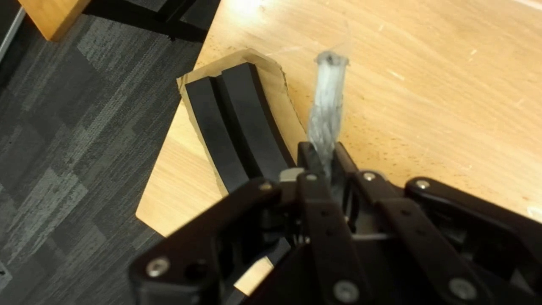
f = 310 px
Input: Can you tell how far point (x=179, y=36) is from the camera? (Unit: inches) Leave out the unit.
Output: 44.0
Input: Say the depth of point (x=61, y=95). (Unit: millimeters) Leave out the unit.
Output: 1499
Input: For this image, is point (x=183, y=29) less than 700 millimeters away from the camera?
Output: Nope
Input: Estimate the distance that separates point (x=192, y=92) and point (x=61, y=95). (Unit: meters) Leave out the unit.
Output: 1.556
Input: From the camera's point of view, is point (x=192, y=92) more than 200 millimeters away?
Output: Yep
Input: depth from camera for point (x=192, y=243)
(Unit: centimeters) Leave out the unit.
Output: 9.2
